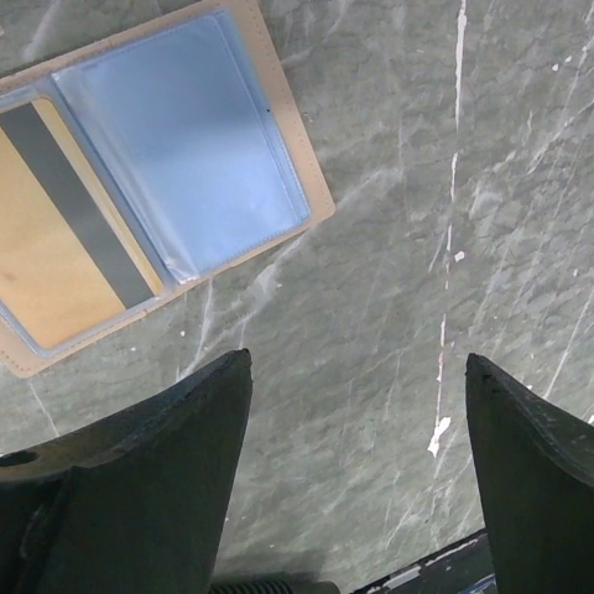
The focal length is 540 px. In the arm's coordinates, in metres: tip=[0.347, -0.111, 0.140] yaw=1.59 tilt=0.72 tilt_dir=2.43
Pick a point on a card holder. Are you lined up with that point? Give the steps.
Card holder: pixel (93, 186)
Where the gripper would land if lowered straight down: (234, 254)
Offset right in the image ≈ -0.052 m
Offset up in the image ≈ 0.035 m
Image right, in the arm's axes = (cos(yaw), sin(yaw)) = (cos(1.59), sin(1.59)) = (-0.019, 1.000)
Image up, in the arm's axes = (-sin(yaw), cos(yaw)) = (-1.000, -0.019)
Move = offset right × image right + offset up × image up = -0.052 × (-0.019, 1.000) + 0.035 × (-1.000, -0.019) = (-0.034, -0.053) m
Goal = tip + move = (0.347, -0.111) + (-0.034, -0.053) = (0.313, -0.164) m
Distance to move = √((-0.034)² + (-0.053)²) = 0.063 m
Lined up (within 0.02 m)? 0.063 ≥ 0.02, so no
